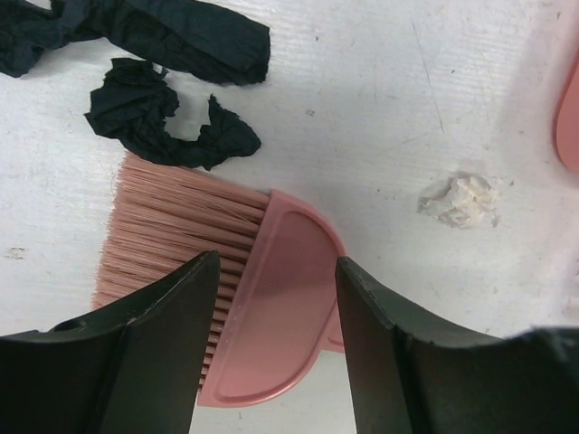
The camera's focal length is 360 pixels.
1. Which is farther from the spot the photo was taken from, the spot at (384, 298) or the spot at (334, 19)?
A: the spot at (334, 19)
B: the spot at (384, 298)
A
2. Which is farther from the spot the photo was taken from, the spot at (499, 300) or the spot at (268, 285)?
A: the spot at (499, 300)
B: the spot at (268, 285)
A
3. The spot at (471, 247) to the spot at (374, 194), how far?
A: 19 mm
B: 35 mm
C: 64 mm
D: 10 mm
C
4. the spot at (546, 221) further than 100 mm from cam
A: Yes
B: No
A
